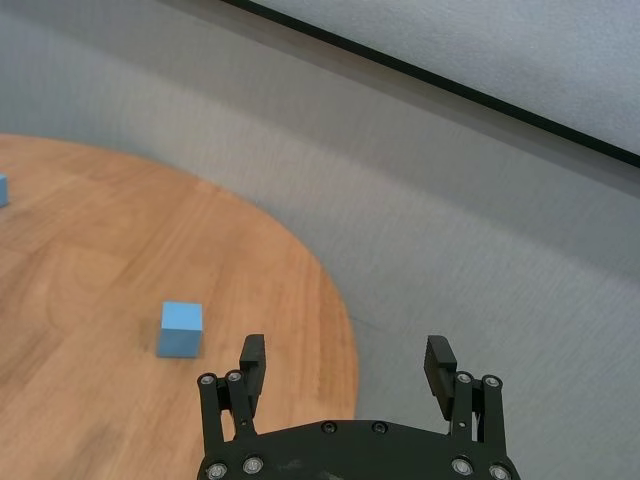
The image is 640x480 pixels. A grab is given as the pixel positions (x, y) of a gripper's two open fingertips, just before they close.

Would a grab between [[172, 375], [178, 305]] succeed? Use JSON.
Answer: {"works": true}

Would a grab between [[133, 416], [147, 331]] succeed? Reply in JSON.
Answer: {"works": false, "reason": "finger_hits_object"}

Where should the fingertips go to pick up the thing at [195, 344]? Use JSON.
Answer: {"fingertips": [[143, 335], [210, 339]]}

